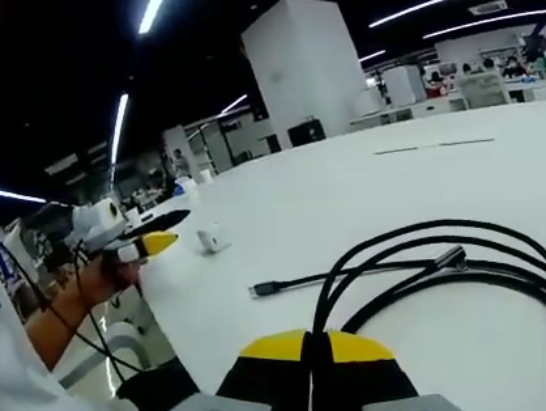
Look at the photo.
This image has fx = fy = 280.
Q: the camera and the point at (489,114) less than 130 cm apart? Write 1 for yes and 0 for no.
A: 1
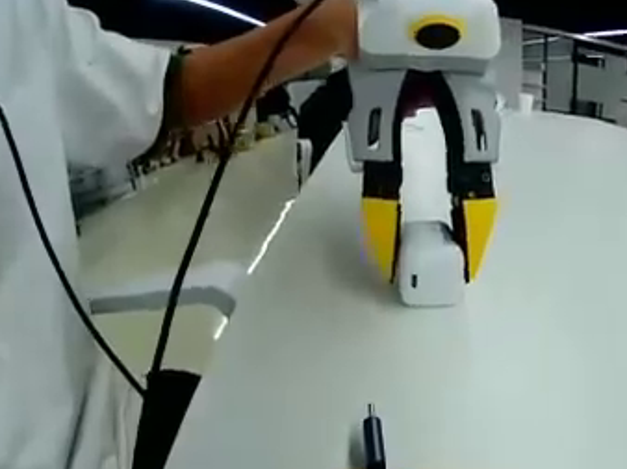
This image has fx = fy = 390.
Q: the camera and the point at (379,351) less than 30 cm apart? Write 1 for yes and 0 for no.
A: 1
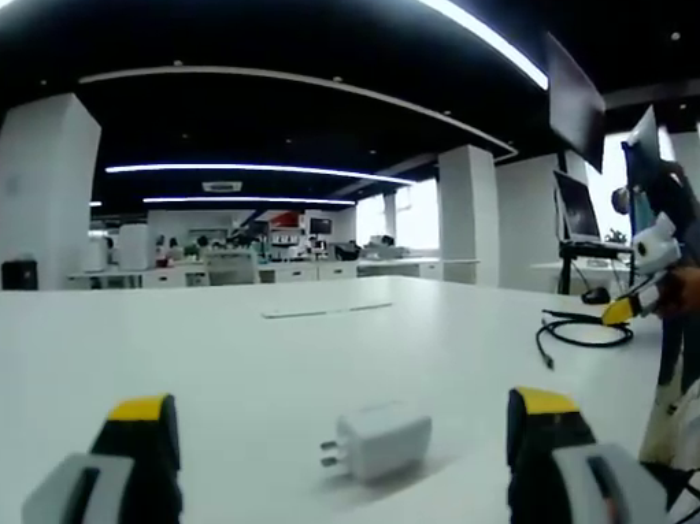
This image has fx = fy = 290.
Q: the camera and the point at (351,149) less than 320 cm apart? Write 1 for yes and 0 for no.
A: 0
